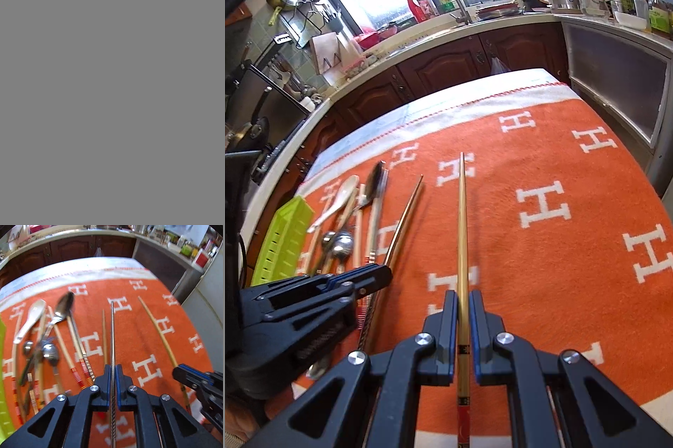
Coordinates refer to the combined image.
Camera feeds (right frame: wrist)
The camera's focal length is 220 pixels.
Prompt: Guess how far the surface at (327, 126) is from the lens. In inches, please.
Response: 30.0

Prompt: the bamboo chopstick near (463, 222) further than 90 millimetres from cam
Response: yes

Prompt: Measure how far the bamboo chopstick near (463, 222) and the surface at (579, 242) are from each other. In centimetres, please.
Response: 9.5

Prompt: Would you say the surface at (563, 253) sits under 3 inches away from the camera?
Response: no

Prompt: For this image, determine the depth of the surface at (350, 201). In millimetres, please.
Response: 307

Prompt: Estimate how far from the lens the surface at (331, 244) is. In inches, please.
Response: 10.3

